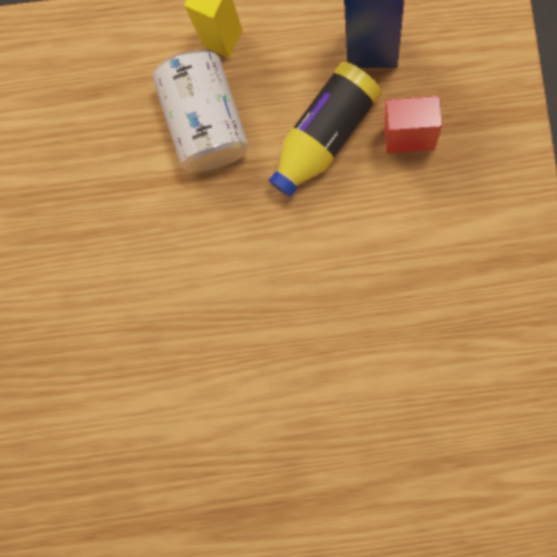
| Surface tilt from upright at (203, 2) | 89 degrees |
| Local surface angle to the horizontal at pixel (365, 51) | 90 degrees |
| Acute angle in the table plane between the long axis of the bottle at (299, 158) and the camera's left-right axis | 54 degrees |
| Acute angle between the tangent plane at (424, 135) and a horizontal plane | 90 degrees |
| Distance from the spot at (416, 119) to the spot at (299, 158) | 5 in |
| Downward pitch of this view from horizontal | 82 degrees |
